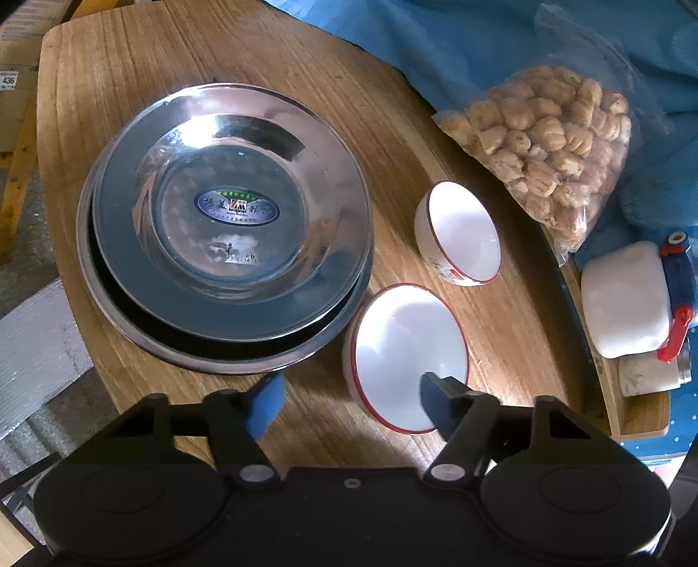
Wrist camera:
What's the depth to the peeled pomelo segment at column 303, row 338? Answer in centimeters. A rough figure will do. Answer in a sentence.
I don't see a peeled pomelo segment.
